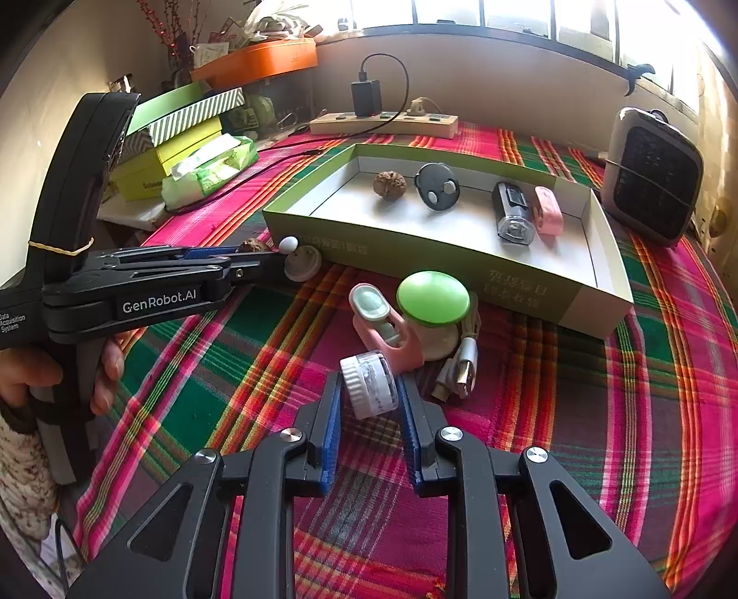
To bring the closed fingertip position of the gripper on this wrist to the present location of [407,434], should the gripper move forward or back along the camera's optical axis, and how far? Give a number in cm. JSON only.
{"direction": "back", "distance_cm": 4.6}

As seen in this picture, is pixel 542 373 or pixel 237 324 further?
pixel 237 324

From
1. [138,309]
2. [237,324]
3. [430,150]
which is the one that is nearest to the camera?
[138,309]

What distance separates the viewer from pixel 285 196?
19.2 cm

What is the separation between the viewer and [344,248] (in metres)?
0.171

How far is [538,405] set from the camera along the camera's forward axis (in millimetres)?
113

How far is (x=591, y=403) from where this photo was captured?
0.349 feet

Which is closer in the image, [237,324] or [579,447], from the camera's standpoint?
[579,447]

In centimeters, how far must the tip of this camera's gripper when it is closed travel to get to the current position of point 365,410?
2.3

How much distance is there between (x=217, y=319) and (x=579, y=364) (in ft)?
0.728

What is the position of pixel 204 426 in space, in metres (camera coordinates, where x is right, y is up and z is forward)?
(-0.085, -0.062, 0.122)

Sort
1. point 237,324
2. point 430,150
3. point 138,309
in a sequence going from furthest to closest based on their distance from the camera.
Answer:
point 430,150 > point 237,324 > point 138,309

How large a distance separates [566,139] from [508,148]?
198mm

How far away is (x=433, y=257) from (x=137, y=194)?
1.904 feet

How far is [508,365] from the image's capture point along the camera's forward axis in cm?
12.9

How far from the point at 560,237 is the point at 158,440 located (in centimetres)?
31.3

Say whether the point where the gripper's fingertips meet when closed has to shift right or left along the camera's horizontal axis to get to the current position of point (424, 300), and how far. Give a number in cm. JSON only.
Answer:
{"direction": "right", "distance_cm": 2.4}

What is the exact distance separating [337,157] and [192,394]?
0.748ft

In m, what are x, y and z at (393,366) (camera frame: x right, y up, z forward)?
(0.011, -0.025, 0.119)

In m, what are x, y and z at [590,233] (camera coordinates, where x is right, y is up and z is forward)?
(0.186, 0.063, 0.175)

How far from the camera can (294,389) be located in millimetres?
134

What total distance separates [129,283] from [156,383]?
101mm

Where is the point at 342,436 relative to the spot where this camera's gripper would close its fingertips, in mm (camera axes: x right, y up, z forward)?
(-12, -20, -13)

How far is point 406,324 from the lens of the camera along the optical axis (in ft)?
0.413

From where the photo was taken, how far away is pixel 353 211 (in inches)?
8.96

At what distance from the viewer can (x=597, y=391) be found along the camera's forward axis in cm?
10.9

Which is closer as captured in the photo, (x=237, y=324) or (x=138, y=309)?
(x=138, y=309)
